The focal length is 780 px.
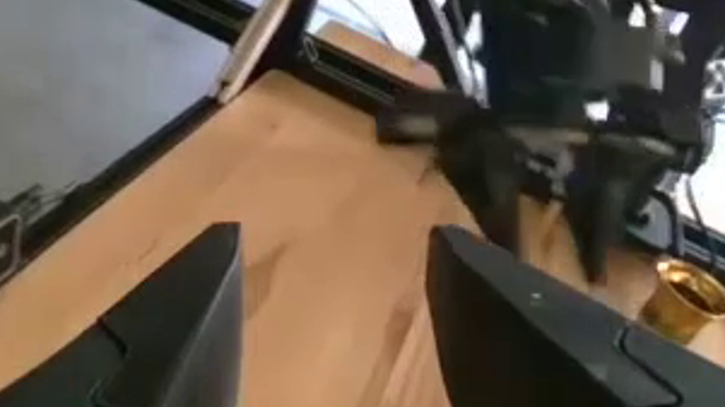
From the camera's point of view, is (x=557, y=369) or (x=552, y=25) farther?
(x=552, y=25)

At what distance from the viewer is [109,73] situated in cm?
216.3

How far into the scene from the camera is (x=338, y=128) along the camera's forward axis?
28.90 inches

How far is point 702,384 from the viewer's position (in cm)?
6.8

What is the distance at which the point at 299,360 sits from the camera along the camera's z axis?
491 millimetres

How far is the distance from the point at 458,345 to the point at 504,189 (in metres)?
0.33

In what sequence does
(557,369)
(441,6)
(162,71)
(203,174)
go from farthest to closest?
(162,71)
(441,6)
(203,174)
(557,369)

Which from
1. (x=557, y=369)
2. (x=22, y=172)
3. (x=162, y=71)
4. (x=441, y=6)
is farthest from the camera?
(x=162, y=71)

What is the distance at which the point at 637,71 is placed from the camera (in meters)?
0.41

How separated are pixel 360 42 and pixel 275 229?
0.36 meters

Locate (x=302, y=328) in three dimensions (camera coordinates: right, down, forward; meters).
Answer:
(-0.040, 0.079, 0.514)

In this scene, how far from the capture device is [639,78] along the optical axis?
1.363 ft

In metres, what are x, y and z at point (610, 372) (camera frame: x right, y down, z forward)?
(0.020, 0.014, 0.069)

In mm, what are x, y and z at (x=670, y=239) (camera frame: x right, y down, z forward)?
(279, 30, 755)

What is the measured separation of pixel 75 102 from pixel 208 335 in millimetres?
2082

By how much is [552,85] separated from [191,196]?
0.28 meters

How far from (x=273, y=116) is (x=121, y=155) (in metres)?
0.17

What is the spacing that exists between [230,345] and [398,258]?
1.716 feet

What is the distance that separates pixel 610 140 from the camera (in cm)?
44.4

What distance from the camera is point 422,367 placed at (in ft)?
1.74

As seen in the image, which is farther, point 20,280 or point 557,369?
point 20,280

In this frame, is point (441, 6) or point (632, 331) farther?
point (441, 6)

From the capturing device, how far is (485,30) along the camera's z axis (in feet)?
1.44
